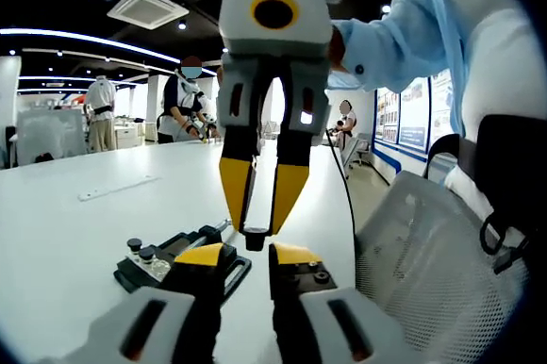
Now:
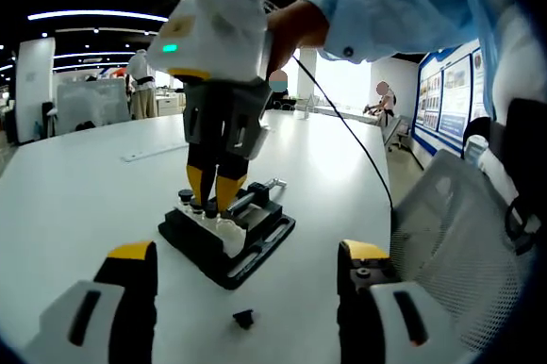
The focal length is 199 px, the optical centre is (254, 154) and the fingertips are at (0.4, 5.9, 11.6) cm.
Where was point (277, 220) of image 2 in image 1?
[232, 262]
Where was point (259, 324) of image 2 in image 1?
out of view
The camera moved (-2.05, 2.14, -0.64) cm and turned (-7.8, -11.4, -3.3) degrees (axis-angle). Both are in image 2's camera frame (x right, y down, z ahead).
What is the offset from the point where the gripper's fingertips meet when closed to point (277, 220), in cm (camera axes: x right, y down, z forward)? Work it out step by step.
Match in image 1: (232, 262)
Lens distortion: too large to triangulate
Depth by eye: about 27.8 cm
Right of the camera: about 3.5 cm
Down from the camera: about 9.7 cm
From the fingertips = (right, down, depth) - fingertips = (3.5, 9.7, 27.8) - (0.4, 5.9, 11.6) = (3.1, 3.8, 16.2) cm
If I closed now, would that point be between the fingertips? no
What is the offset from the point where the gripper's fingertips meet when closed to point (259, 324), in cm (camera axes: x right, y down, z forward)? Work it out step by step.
Match in image 1: out of view, so can't triangulate
Depth by eye: about 13.3 cm
Right of the camera: about 0.5 cm
Down from the camera: about 15.7 cm
From the fingertips = (right, down, depth) - fingertips = (0.5, 15.7, 13.3) - (0.4, 5.9, 11.6) = (0.1, 9.8, 1.7) cm
If I closed now, would that point be between the fingertips? no
